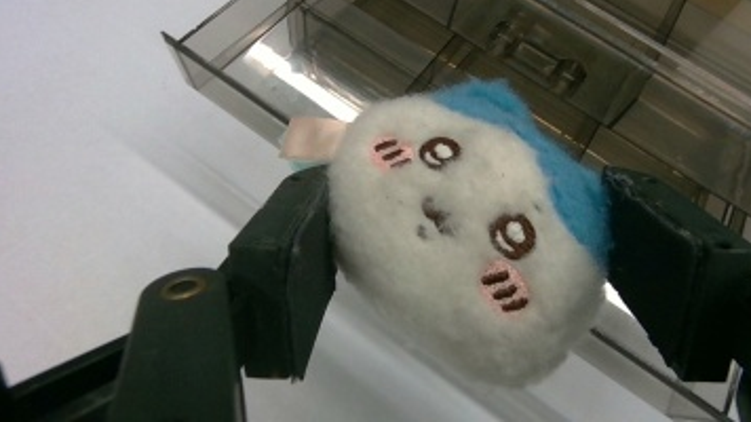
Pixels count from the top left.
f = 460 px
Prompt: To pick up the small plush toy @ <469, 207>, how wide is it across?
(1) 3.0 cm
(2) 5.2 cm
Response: 2

